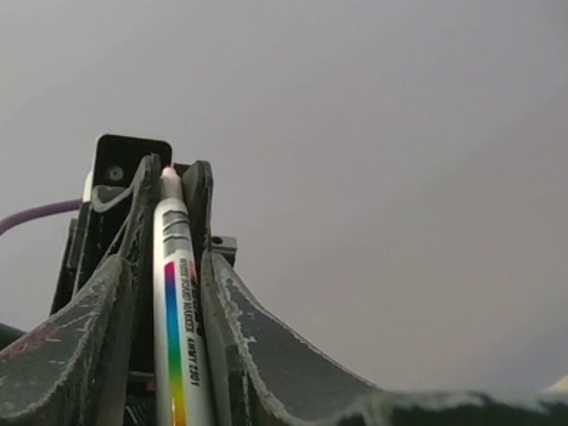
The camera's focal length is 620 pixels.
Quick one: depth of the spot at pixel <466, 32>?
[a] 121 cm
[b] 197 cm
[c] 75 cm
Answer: c
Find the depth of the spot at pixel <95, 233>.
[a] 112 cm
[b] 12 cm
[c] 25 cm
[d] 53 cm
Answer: c
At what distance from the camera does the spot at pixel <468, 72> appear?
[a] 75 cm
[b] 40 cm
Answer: a
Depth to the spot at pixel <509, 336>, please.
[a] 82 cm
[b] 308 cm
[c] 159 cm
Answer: a
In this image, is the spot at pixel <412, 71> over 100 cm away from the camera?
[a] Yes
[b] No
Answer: b
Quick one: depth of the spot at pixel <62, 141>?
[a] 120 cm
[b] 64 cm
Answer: b
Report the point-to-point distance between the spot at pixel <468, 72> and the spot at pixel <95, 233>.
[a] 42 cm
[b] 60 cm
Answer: b
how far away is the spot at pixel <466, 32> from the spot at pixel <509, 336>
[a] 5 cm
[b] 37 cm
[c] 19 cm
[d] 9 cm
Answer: b
